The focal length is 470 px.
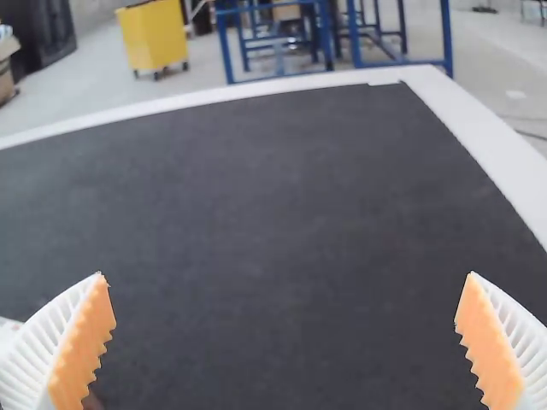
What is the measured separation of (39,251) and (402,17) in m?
4.181

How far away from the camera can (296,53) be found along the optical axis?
14.921ft

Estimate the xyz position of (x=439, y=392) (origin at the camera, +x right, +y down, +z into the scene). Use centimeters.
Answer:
(11.1, 12.3, 28.9)

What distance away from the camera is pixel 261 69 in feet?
13.519

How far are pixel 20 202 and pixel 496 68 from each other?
411.3 cm

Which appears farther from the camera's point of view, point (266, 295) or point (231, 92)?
point (231, 92)

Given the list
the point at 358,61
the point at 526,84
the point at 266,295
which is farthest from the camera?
the point at 526,84

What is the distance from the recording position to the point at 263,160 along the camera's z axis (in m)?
0.660

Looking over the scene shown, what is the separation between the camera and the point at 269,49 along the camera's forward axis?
15.315ft

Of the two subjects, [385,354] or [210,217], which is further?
[210,217]

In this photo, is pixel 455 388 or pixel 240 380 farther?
pixel 240 380

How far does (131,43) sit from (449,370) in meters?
4.882

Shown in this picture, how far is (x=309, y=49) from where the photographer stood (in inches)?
170.13

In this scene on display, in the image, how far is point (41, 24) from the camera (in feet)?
19.528

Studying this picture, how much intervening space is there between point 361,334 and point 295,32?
4.764 meters

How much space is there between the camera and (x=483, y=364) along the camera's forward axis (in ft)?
0.349

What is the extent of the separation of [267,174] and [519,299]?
369mm

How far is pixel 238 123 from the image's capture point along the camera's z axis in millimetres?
809

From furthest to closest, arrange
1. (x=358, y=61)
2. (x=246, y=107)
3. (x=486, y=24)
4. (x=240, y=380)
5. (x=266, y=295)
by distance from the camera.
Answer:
(x=486, y=24) → (x=358, y=61) → (x=246, y=107) → (x=266, y=295) → (x=240, y=380)

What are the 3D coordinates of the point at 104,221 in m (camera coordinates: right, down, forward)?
(-0.225, 0.008, 0.569)

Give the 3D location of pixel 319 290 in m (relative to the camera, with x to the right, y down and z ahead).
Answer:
(0.034, 0.066, 0.406)

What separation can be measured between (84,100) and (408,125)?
4377 mm

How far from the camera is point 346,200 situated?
1.746 feet
